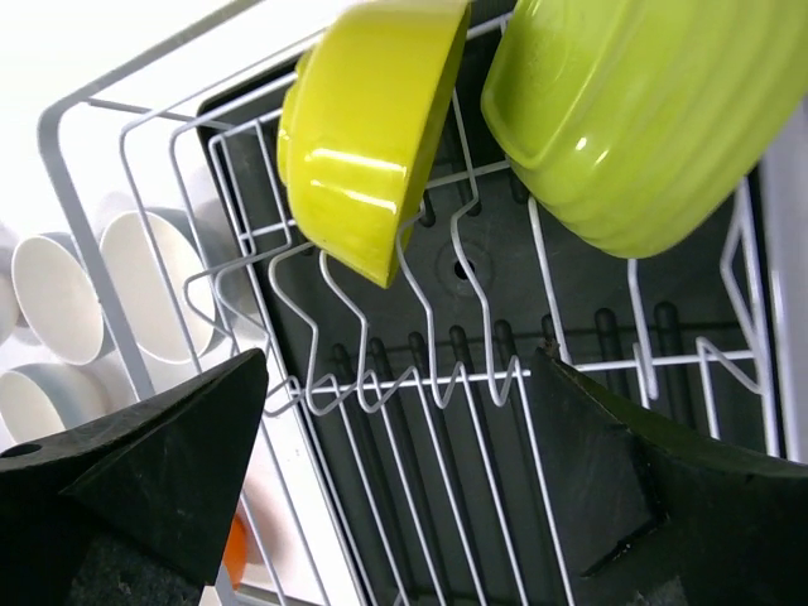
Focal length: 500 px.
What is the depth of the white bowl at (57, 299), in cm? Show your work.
Physical size ≈ 11.7 cm
Edges: (29, 237), (85, 364)
Size in the image = √((85 − 29)² + (364 − 237)²) = 139 px
Distance from the camera = focal length × physical size ÷ size in the image = 500 × 11.7 ÷ 139 = 42.1 cm
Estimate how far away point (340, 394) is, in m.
0.320
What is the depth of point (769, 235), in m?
0.210
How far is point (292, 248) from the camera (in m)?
0.310
